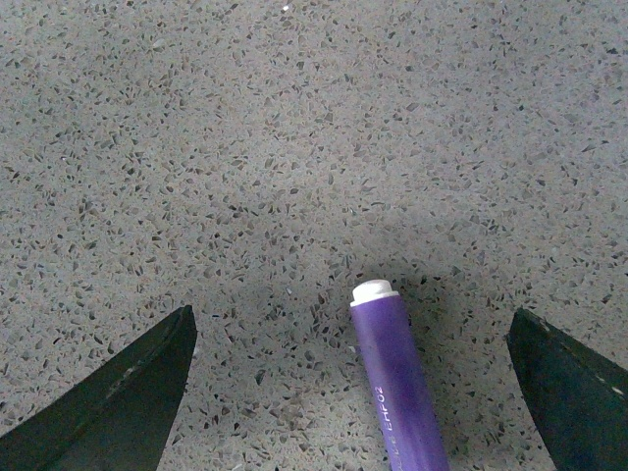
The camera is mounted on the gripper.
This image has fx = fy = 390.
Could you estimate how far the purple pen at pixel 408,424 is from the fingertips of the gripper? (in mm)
32 mm
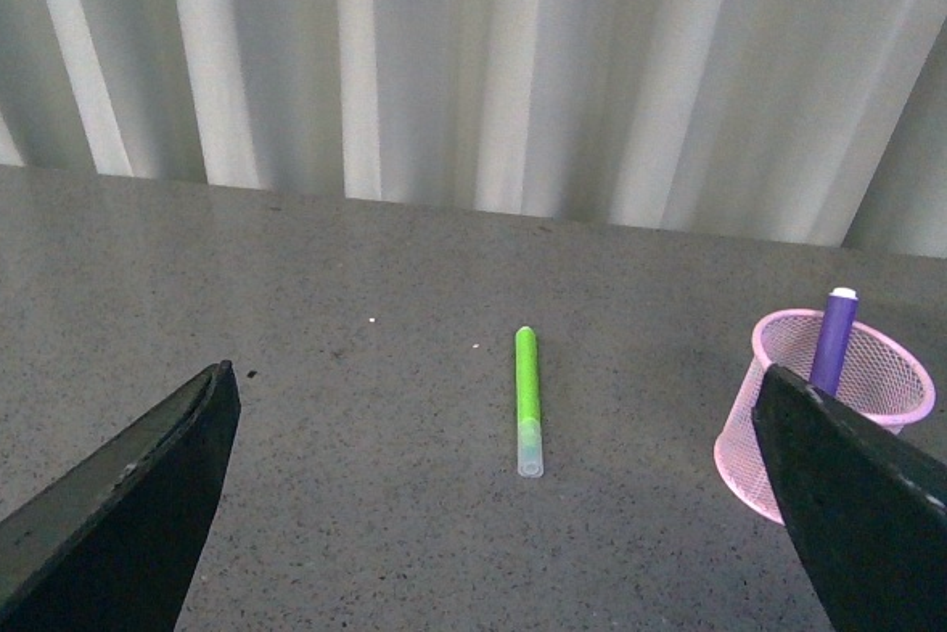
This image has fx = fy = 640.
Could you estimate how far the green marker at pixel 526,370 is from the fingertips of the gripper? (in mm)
369 mm
